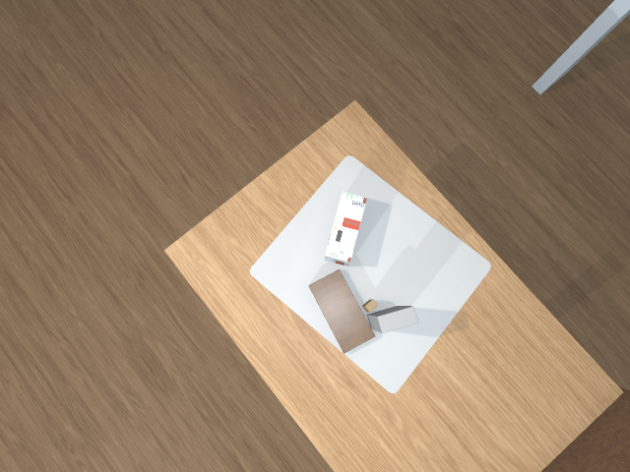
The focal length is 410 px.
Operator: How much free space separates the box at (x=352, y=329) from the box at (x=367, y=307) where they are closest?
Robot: 0.9 cm
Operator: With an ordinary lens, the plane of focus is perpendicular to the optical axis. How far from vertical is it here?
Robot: 80 degrees
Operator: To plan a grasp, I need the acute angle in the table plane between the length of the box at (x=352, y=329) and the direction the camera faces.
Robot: 23 degrees
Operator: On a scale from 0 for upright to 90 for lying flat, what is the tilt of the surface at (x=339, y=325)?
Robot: 90 degrees
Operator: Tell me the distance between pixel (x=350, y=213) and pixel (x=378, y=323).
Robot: 28.4 cm
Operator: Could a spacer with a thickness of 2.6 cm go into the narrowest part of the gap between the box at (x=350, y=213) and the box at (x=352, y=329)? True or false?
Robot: False
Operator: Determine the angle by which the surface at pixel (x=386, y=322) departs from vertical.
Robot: 90 degrees
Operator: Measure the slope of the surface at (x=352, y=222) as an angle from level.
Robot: 0 degrees
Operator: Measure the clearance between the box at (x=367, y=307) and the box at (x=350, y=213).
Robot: 10.5 cm
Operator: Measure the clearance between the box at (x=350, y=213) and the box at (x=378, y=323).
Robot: 13.7 cm
